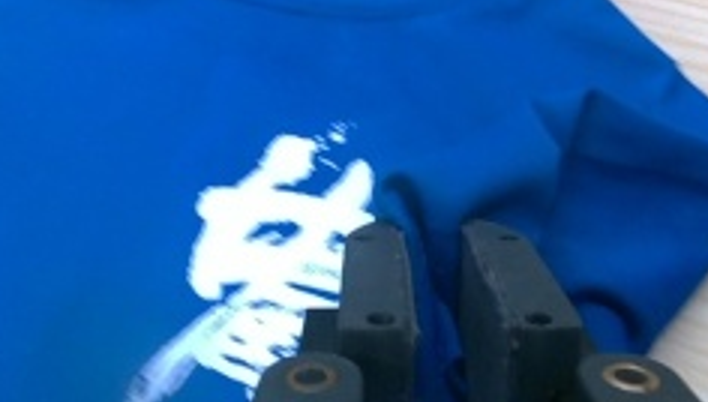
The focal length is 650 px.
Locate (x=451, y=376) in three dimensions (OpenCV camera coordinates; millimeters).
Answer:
(16, 29, 105)

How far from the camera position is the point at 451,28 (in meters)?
0.177

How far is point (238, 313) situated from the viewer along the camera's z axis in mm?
142

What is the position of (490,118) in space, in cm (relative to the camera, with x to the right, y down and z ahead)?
(3.4, -2.0, 16.0)

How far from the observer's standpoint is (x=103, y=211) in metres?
0.163

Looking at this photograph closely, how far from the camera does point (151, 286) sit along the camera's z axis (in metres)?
0.149

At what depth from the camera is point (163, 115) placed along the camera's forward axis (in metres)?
0.178

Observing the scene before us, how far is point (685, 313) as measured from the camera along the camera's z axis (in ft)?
0.403

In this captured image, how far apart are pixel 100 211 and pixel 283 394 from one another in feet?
0.368

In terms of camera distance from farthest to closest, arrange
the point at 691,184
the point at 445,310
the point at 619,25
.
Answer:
1. the point at 619,25
2. the point at 691,184
3. the point at 445,310

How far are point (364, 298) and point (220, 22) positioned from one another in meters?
0.136

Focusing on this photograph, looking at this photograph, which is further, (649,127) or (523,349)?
(649,127)

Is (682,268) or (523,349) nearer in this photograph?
(523,349)

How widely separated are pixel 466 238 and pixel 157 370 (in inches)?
2.99

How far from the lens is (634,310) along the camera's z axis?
4.51 inches

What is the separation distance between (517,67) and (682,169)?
0.166 ft

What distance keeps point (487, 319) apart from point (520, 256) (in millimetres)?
12

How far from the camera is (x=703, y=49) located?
0.576 ft

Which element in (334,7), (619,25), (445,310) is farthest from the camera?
(334,7)

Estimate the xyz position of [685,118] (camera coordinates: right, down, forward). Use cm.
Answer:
(7.6, -1.9, 14.7)

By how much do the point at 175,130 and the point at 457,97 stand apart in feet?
0.243

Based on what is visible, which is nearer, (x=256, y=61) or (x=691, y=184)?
(x=691, y=184)

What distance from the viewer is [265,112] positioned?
0.174 meters
